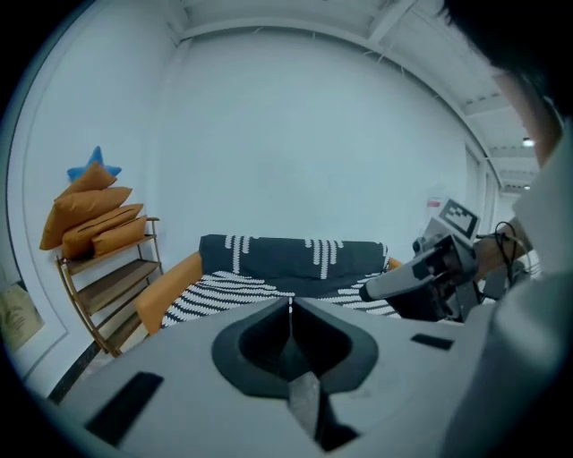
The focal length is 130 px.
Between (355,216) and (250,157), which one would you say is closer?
(250,157)

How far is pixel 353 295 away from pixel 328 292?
16.7 centimetres

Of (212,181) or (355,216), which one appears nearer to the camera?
(212,181)

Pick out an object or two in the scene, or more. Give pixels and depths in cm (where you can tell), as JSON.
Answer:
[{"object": "plain white wall", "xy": [314, 134], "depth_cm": 88.0}, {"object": "blue star pillow", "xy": [98, 155]}]

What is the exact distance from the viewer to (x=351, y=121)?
2.845 feet

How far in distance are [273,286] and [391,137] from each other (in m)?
1.64

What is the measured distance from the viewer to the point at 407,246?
46.11 inches

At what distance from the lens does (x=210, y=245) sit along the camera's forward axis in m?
0.90

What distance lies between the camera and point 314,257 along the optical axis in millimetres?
984

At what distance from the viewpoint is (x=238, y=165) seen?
881mm

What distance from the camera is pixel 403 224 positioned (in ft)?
3.64

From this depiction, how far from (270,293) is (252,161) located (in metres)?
0.91

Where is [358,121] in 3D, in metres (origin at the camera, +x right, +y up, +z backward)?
(0.599, 0.940, -0.869)

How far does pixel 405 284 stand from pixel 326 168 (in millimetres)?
1001

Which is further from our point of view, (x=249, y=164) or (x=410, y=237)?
(x=410, y=237)

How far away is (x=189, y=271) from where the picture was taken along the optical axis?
2.293 feet

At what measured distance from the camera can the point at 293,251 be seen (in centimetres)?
97.2

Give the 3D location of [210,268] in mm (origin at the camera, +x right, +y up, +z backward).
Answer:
(-557, -268, -881)
